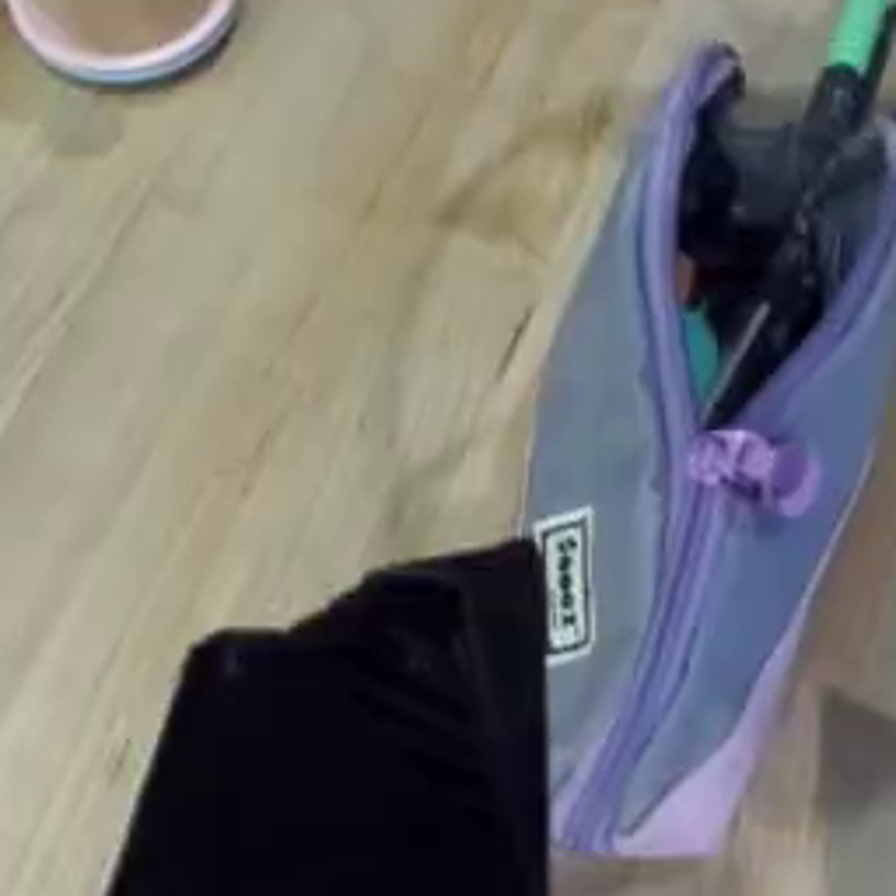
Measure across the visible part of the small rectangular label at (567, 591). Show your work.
True size: about 3.9 cm
Opposite edges: (561, 517), (574, 660)
Apparent size = sqrt((574 - 561)^2 + (660 - 517)^2) = 144 px
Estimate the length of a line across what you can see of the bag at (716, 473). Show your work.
True size: about 9.2 cm
Opposite edges: (537, 408), (843, 520)
Apparent size = sqrt((843 - 537)^2 + (520 - 408)^2) = 326 px
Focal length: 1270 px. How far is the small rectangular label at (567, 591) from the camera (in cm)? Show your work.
Depth = focal length * true size / apparent size = 1270 * 3.9 / 144 = 34.4 cm
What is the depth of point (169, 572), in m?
0.386
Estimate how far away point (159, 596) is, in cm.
38.3
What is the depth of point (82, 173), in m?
0.437
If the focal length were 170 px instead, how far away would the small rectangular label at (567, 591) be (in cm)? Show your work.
Depth = focal length * true size / apparent size = 170 * 3.9 / 144 = 4.6 cm
